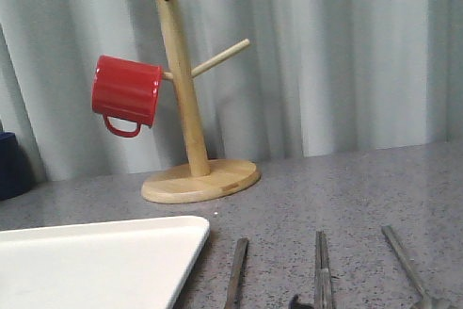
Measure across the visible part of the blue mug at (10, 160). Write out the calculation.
Actual span: about 8.6 cm
Edges: (10, 133), (10, 197)
Span in the image = 197 - 133 = 64 px
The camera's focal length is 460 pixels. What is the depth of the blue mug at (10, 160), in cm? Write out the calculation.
Distance = focal length * actual span / span in the image = 460 * 8.6 / 64 = 61.8 cm
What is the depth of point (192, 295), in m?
0.339
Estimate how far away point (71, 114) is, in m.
0.677
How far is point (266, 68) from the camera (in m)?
0.636
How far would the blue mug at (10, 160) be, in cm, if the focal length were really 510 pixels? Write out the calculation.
Distance = focal length * actual span / span in the image = 510 * 8.6 / 64 = 68.5 cm
